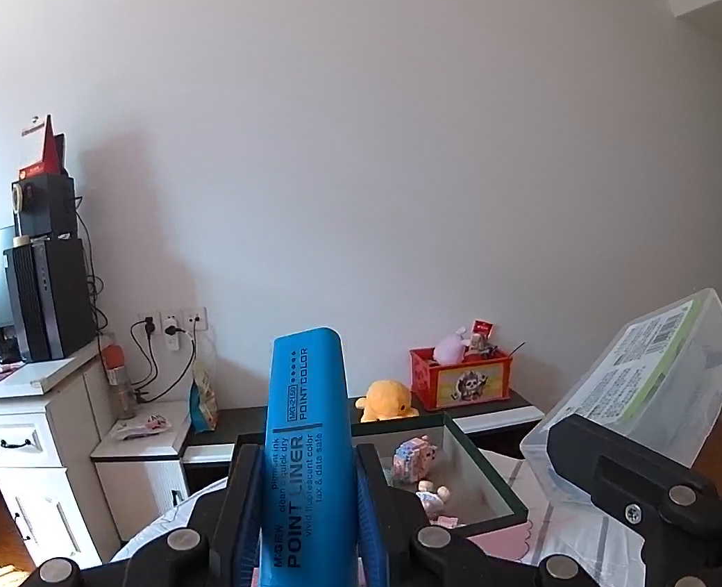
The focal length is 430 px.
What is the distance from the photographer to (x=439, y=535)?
7.0cm

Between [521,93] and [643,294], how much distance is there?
3.698 ft

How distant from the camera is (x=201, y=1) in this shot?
131.1 cm

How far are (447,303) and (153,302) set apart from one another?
1.090 m

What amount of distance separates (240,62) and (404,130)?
654 mm

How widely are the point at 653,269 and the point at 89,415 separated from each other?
8.258 feet

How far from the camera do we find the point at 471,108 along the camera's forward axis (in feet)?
5.123

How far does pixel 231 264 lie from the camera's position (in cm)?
144.3

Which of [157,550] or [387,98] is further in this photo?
[387,98]

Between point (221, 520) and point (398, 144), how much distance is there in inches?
62.19

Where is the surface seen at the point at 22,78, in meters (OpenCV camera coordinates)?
(-1.329, -0.962, 1.186)

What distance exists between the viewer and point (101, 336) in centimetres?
130.6

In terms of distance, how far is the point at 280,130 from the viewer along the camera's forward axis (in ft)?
4.704

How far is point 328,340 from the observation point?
0.403 ft

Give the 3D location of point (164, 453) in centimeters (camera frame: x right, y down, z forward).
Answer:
(-56.3, 45.7, 107.5)

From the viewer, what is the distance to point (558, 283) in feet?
5.615

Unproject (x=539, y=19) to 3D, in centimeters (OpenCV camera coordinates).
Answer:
(87.5, -129.7, 158.1)

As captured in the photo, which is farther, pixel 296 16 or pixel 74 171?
pixel 296 16

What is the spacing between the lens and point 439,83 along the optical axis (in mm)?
1528

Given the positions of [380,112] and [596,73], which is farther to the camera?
[596,73]

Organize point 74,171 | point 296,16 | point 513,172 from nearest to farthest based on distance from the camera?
point 74,171, point 296,16, point 513,172

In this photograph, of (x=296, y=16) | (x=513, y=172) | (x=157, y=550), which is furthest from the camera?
(x=513, y=172)

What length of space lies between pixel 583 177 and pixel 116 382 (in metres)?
2.062
